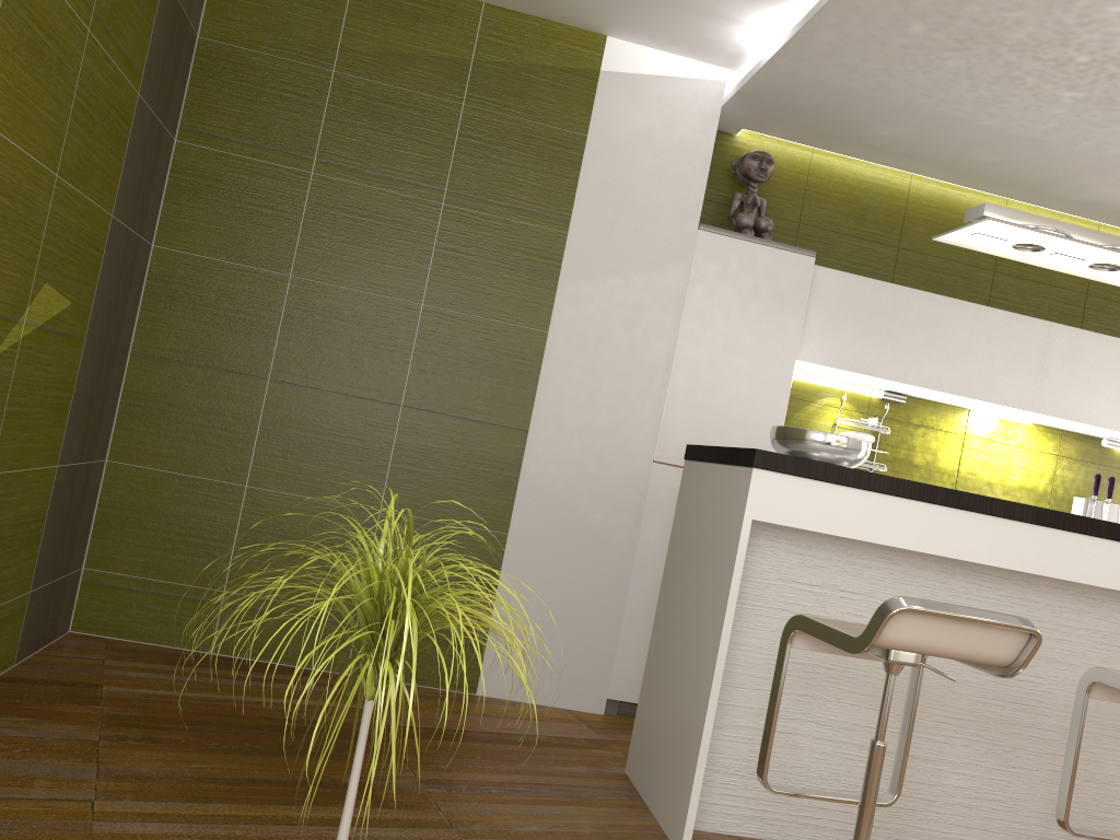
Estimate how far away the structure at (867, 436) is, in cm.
463.0
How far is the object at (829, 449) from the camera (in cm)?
308.0
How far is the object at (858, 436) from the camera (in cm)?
458.8
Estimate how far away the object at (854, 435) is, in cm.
458.7
